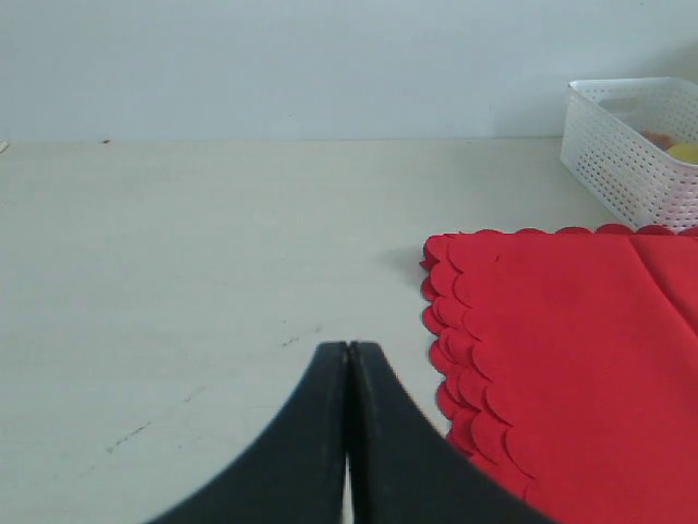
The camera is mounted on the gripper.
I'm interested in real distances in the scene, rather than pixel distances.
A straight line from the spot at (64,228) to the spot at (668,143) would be 65.7 centimeters long.
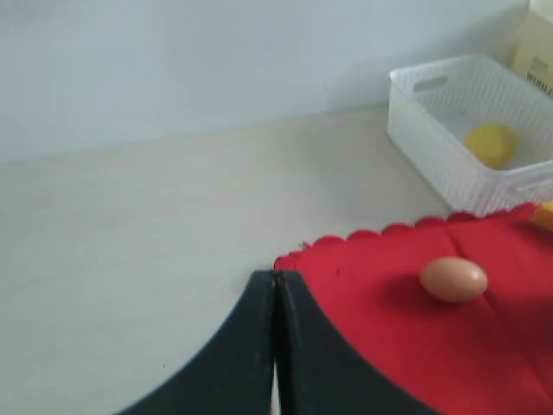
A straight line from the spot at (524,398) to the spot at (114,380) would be 33.6 centimeters long.
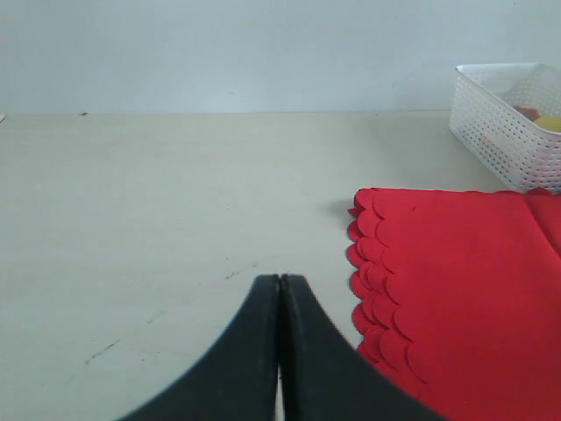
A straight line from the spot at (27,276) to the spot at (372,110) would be 53.5 centimeters long.
